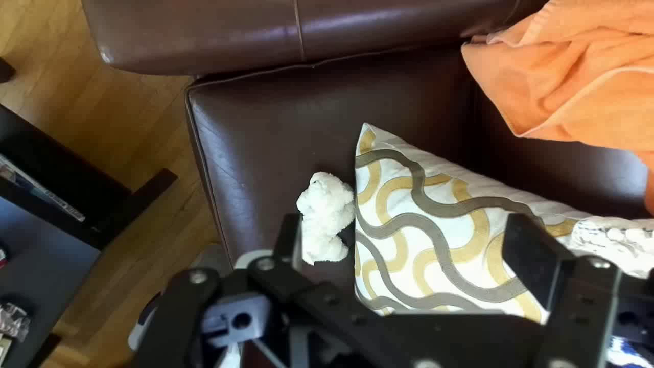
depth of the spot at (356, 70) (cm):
66.9
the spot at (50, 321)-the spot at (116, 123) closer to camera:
spot at (50, 321)
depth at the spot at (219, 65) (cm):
54.7
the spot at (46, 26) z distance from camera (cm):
102.2
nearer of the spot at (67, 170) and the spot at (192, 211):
spot at (67, 170)
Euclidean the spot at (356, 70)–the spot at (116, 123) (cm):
82.4
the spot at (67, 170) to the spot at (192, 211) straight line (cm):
37.1
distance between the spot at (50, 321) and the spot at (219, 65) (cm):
73.4
